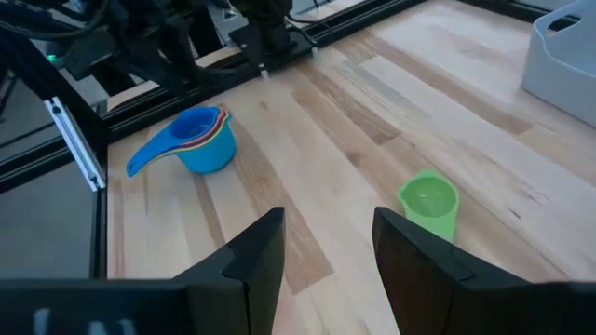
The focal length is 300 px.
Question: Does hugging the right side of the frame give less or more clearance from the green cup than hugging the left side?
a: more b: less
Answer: b

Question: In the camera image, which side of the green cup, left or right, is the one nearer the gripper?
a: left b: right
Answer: a

